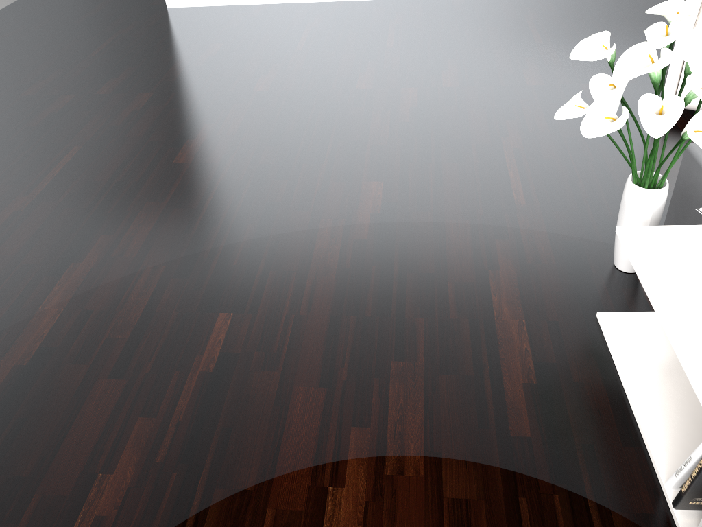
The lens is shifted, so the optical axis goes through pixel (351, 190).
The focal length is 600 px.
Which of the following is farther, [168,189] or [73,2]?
[73,2]

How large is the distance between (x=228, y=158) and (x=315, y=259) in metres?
0.80

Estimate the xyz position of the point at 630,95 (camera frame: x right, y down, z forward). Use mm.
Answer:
(1289, -439, 2785)

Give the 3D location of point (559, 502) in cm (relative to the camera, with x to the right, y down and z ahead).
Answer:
(44, 65, 127)

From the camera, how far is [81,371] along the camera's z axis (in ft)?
5.39

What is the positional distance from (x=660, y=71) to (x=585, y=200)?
0.80m

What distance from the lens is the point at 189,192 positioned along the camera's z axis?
2.35 metres

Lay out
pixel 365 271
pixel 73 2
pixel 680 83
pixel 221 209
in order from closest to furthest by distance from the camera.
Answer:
1. pixel 365 271
2. pixel 221 209
3. pixel 680 83
4. pixel 73 2

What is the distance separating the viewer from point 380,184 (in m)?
2.31

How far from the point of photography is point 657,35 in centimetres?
140

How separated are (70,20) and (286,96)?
2264mm

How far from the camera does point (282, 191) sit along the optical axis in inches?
91.1

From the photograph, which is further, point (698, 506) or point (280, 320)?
point (280, 320)

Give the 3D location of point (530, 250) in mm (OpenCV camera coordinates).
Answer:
(575, 191, 1934)

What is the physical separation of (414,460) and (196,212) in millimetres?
1246

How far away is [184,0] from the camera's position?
4.40 m

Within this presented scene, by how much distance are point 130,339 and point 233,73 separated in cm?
192

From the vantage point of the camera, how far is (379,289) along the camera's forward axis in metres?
1.83

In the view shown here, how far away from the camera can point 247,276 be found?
1.92 m

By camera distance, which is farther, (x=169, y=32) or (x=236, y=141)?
(x=169, y=32)

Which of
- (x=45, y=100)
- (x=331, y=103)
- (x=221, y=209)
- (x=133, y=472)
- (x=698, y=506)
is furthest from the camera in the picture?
(x=45, y=100)

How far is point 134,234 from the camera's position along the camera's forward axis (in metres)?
2.15

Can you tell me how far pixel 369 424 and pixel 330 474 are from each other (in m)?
0.15
